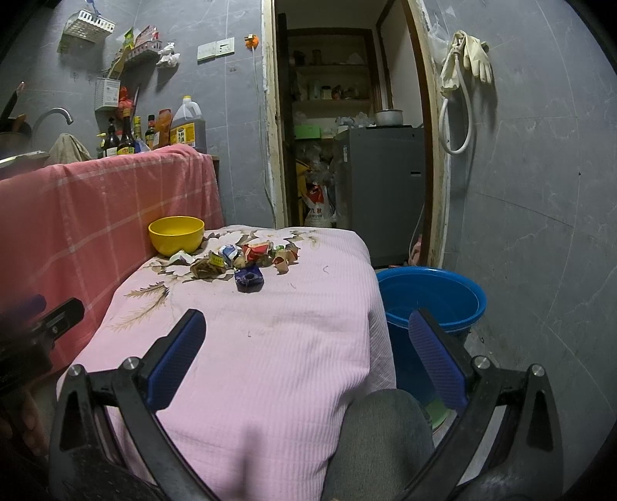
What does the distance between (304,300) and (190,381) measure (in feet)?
0.579

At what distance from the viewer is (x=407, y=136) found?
1.170m

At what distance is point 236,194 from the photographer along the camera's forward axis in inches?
36.55

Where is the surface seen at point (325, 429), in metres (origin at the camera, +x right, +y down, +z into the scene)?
(0.019, 0.160, 0.159)

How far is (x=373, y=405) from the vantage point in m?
0.189

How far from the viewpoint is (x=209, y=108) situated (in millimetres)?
805

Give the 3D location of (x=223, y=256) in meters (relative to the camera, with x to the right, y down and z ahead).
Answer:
(-0.150, 0.021, 0.423)

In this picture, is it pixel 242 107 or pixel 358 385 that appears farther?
pixel 242 107

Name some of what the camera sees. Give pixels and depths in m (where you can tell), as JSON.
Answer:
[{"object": "dark blue wrapper", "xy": [249, 278], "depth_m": 0.358}, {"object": "oil jug", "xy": [187, 125], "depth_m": 0.688}, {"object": "blue bucket", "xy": [432, 301], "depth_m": 0.539}, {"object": "grey appliance", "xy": [380, 193], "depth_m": 1.270}, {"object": "grey-clad knee", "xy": [382, 443]}]

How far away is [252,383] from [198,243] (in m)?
0.389

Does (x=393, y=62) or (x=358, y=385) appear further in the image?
(x=393, y=62)

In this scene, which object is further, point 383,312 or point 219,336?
point 383,312

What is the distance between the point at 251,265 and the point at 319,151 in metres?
1.689

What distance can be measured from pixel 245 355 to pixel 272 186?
783mm

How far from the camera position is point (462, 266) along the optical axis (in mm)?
941

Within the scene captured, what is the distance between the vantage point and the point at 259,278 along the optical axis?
34.9 centimetres

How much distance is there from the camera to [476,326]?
0.791 metres

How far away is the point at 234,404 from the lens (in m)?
0.171
